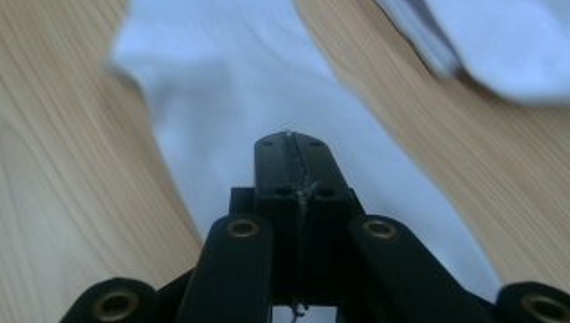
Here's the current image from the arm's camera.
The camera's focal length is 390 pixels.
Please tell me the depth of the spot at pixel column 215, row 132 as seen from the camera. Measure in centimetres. 14 cm
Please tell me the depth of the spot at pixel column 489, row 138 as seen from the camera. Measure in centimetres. 17 cm
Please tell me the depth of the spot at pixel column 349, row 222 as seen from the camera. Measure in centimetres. 8 cm
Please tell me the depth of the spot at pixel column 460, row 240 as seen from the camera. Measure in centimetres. 15 cm
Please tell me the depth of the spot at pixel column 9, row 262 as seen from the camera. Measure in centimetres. 12 cm
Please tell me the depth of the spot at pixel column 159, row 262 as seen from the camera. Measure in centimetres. 13 cm
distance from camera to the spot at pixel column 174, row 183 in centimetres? 14 cm
